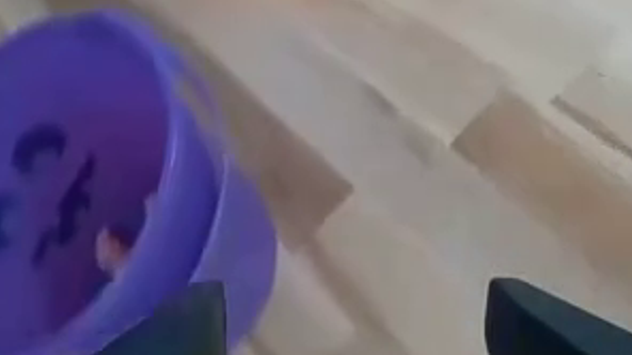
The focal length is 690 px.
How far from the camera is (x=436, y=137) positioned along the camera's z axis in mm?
327

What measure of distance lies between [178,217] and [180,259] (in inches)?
0.70

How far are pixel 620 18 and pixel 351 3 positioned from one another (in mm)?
136

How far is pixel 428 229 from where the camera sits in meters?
0.31

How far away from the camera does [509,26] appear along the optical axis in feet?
1.10

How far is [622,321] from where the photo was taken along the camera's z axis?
0.27 metres

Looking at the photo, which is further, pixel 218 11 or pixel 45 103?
pixel 218 11

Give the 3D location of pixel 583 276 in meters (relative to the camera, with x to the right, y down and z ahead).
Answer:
(0.106, 0.040, 0.277)

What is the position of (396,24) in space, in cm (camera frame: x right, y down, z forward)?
(4.1, -7.9, 36.3)

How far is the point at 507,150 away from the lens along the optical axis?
311mm

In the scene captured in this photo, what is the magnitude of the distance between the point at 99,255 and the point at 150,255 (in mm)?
147

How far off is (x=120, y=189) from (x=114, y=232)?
2.4cm

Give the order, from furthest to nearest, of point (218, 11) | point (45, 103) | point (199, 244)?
point (218, 11)
point (45, 103)
point (199, 244)

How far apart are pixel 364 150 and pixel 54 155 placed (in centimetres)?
15.2

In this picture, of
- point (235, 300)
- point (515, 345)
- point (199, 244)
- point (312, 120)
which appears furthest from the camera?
point (312, 120)

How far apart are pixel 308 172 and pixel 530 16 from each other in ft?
0.42

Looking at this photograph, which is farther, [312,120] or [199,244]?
[312,120]

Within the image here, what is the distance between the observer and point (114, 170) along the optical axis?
36.2 cm

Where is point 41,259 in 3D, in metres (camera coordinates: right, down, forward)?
(-0.138, 0.041, 0.346)

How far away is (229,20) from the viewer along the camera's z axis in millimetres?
411

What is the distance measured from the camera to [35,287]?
0.34 metres

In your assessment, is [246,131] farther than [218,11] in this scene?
No

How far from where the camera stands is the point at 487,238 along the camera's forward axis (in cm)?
29.9
